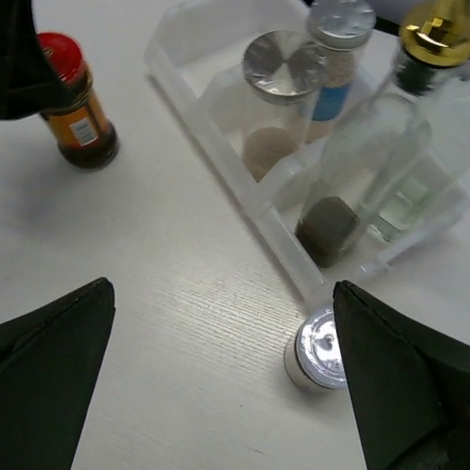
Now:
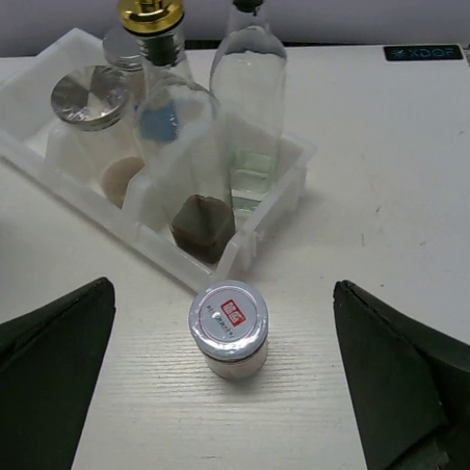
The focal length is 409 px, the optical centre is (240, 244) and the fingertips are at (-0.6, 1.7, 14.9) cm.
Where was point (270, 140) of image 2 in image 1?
[439, 176]
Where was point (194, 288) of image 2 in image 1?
[298, 285]
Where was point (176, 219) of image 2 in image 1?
[308, 215]
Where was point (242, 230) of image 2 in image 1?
[377, 258]
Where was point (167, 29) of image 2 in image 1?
[438, 67]
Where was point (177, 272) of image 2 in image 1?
[287, 264]
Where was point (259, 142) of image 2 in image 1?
[425, 173]
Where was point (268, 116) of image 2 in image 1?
[453, 154]
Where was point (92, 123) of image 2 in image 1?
[277, 97]
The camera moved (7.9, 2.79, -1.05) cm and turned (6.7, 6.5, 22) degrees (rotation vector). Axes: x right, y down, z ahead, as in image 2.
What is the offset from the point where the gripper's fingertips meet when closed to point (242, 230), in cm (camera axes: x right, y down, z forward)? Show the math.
Same point in image 1: (377, 258)
Lens distortion: small
Without the rotation = (377, 258) rotated by (-6.7, -6.5, -22) degrees = (333, 261)
Disparity in x = 333 − 242 = 91 px
Pixels from centre = 333 − 240 = 93 px
Depth = (focal length × move right − pixels from centre × move ahead) / disparity = (409 × 7.9 − 93 × (-1.05)) / 91 = (3231.1 − (-97.65)) / 91 = 3328.75 / 91 = 36.6 cm
Right of the camera = (x − centre x) × depth / focal length = (242 − 240) × 36.6 / 409 = 0.2 cm
Down from the camera = (y − centre y) × depth / focal length = (230 − 244) × 36.6 / 409 = -1.3 cm
From the fingertips = (right, down, depth) − fingertips = (0.2, -1.3, 36.6) − (-0.6, 1.7, 14.9) = (0.8, -3.0, 21.7) cm
Between the fingers? no
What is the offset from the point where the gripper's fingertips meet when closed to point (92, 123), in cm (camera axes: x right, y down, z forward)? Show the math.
Same point in image 1: (277, 97)
Lens distortion: small
Without the rotation = (277, 97) rotated by (-6.7, -6.5, -22) degrees = (184, 153)
Disparity in x = 184 − 92 = 92 px
Pixels from centre = 184 − 240 = -56 px
Depth = (focal length × move right − pixels from centre × move ahead) / disparity = (409 × 7.9 − (-56) × (-1.05)) / 92 = (3231.1 − 58.8) / 92 = 3172.3 / 92 = 34.5 cm
Right of the camera = (x − centre x) × depth / focal length = (92 − 240) × 34.5 / 409 = -12.5 cm
Down from the camera = (y − centre y) × depth / focal length = (123 − 244) × 34.5 / 409 = -10.2 cm
From the fingertips = (right, down, depth) − fingertips = (-12.5, -10.2, 34.5) − (-0.6, 1.7, 14.9) = (-11.9, -11.9, 19.6) cm
Between the fingers? no
